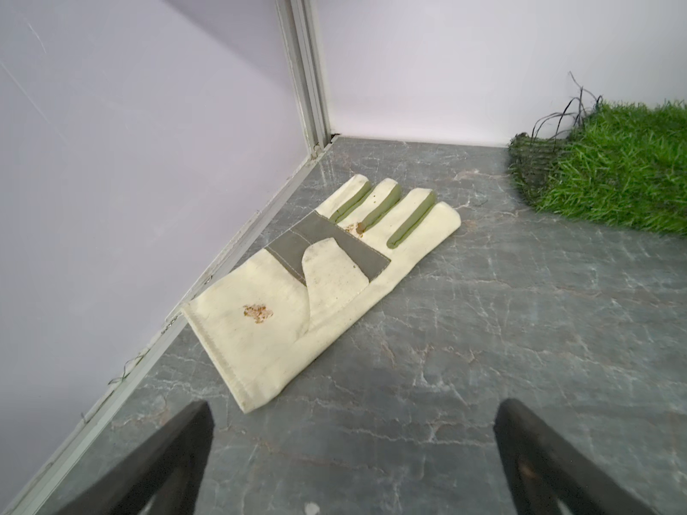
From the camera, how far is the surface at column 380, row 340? 0.227 meters
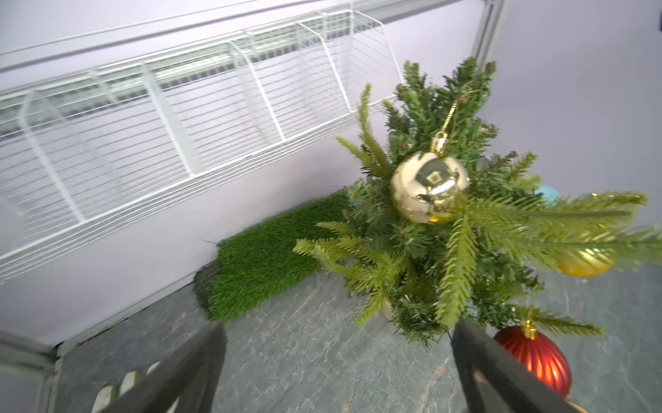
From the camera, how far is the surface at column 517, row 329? 0.212 meters
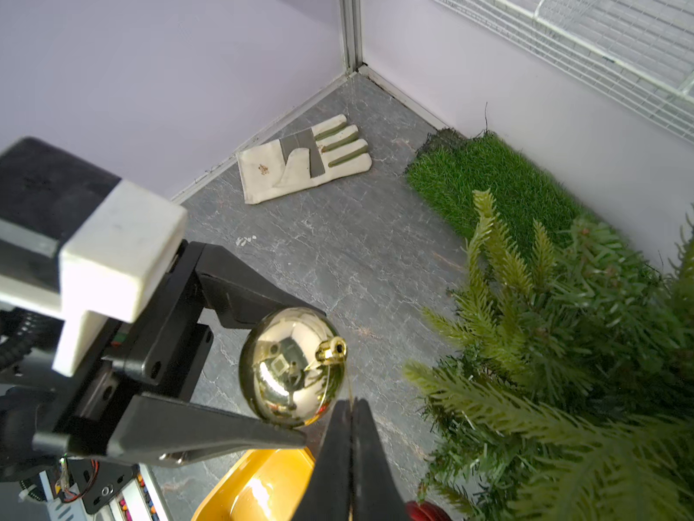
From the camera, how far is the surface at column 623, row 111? 0.349 meters
